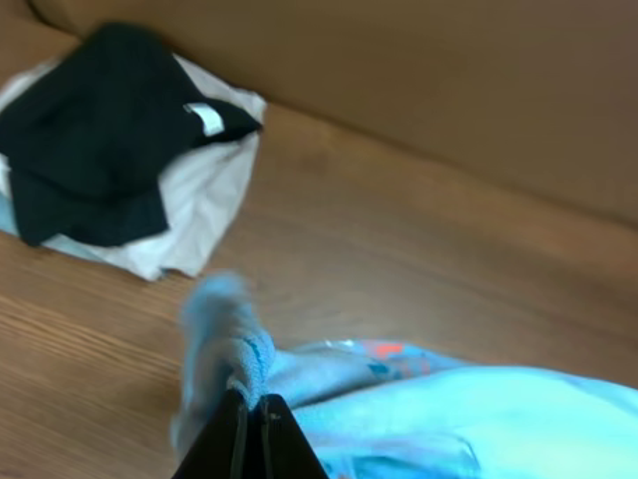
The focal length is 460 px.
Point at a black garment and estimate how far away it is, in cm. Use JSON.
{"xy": [91, 133], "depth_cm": 43.6}
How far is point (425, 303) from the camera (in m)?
0.563
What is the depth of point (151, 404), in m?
0.497
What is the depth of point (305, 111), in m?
0.633
